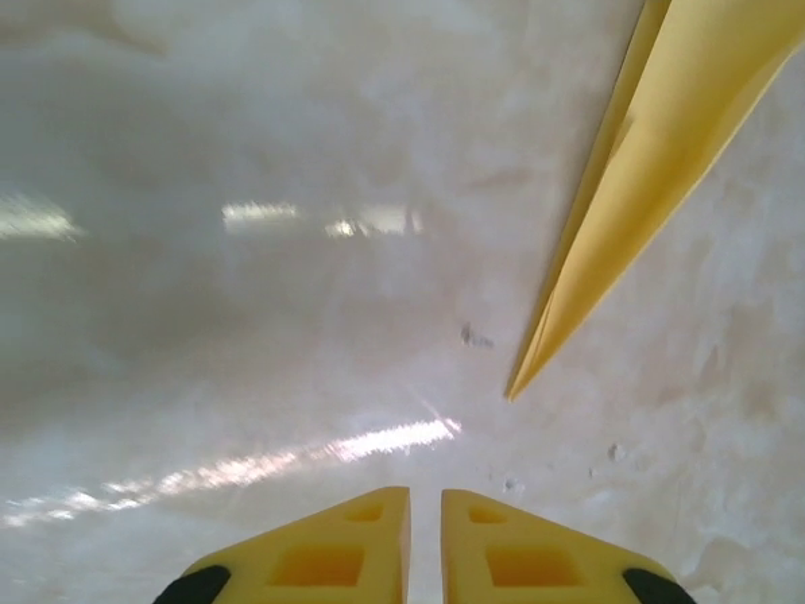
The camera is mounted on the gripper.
Left or right: where is the plane @ (674,154) relative to the jaws?
Answer:
right
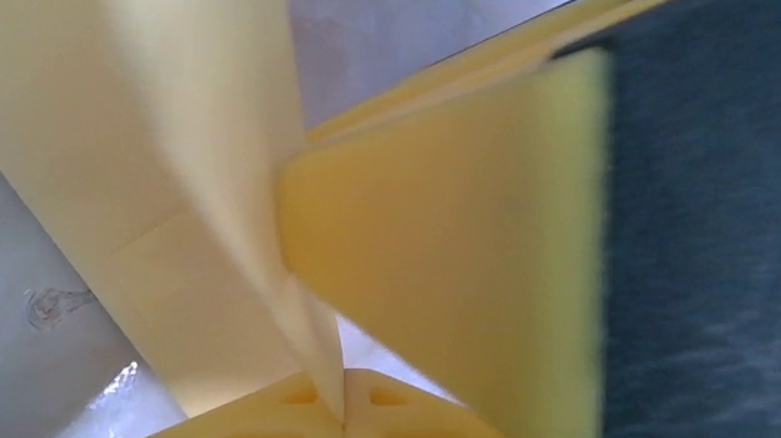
Left or right: where is the paper @ (172,46) relative to the jaws?
Answer:
left
